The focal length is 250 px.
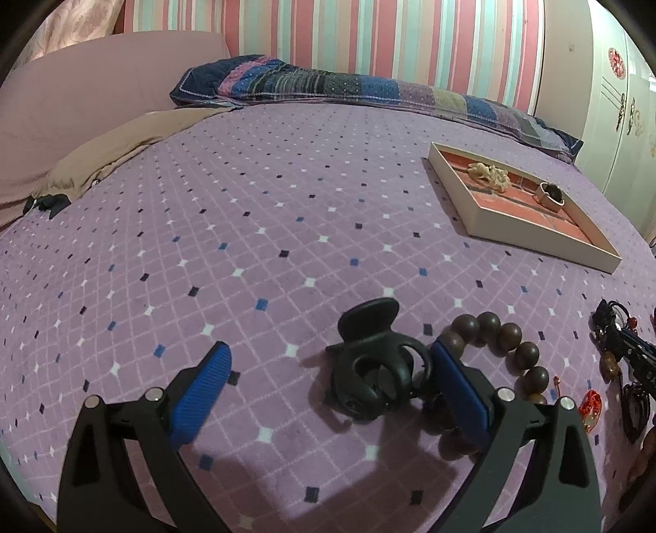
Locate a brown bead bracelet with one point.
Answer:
(506, 342)

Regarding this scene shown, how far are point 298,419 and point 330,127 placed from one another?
1.999ft

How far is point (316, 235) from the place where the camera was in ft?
0.693

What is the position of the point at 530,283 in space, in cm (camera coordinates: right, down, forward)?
(19.1, 1.3, 18.2)

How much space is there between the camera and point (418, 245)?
0.694 feet

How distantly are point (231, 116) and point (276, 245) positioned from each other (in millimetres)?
760

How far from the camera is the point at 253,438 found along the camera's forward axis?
98 mm

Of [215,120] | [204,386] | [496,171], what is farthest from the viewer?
[215,120]

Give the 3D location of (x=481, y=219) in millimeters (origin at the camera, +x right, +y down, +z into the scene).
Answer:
(152, -49, 216)

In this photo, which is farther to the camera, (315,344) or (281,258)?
(281,258)

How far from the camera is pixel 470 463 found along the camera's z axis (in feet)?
0.288

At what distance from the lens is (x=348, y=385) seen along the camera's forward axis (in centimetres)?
9.3

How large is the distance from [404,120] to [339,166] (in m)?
0.544

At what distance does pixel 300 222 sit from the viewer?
22.5 centimetres

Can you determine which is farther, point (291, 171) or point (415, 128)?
point (415, 128)

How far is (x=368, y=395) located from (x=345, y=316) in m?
0.034

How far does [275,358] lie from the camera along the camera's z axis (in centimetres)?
13.1

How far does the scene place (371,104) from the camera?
2.896ft
